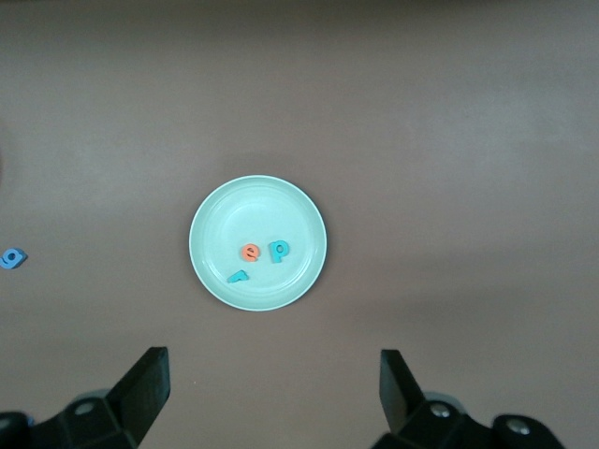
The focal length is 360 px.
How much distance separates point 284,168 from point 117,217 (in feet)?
0.852

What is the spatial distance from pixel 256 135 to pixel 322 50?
6.25 inches

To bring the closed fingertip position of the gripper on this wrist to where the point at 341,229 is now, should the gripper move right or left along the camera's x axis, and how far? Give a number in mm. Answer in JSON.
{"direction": "right", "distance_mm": 71}

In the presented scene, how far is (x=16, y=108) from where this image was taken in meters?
0.522

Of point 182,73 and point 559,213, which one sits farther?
point 559,213

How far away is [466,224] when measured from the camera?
563 mm

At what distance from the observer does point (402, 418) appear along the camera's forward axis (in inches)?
4.56

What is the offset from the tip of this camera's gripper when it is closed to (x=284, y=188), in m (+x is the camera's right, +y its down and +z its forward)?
(-0.015, -0.115, 0.368)

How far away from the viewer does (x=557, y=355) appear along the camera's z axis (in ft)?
1.922

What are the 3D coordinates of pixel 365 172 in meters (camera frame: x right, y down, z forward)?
(0.096, -0.081, 0.550)

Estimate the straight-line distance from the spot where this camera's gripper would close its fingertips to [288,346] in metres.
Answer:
0.423

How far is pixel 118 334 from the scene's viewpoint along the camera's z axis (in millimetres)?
553

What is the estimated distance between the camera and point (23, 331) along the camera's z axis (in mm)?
547

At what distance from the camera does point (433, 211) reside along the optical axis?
0.559 meters

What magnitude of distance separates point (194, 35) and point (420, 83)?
343 mm

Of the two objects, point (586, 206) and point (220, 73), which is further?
point (586, 206)

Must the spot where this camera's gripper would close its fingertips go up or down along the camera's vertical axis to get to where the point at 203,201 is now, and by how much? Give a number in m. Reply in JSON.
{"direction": "up", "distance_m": 0.096}

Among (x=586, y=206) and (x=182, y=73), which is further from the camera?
(x=586, y=206)

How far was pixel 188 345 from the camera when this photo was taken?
559 mm

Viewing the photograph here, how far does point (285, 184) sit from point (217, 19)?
0.858 feet

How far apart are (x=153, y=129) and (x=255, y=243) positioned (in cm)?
22.6

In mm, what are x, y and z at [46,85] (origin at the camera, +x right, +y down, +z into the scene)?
(-371, -204, 521)

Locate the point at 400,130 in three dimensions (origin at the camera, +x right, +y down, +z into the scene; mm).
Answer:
(149, -145, 547)

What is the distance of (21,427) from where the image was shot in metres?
0.101

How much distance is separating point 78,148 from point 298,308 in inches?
15.98
